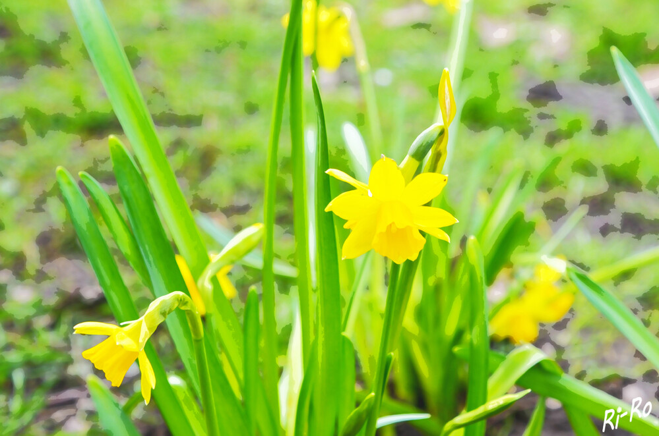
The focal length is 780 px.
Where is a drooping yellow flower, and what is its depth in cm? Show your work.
Location: (390, 211)
Edges: (325, 210), (450, 214)
Apparent size = sqrt((450 - 325)^2 + (214 - 210)^2) = 125 px
Real size ≈ 5.2 cm
Distance from the camera = focal length * real size / apparent size = 780 * 5.2 / 125 = 32.4 cm
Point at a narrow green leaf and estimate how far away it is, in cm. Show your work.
Location: (153, 249)
Edges: (111, 137), (198, 392)
Apparent size = sqrt((198 - 111)^2 + (392 - 137)^2) = 269 px
Real size ≈ 13.5 cm
Distance from the camera = focal length * real size / apparent size = 780 * 13.5 / 269 = 39.1 cm
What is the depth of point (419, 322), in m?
0.506
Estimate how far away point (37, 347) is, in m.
0.554
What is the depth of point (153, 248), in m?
0.383
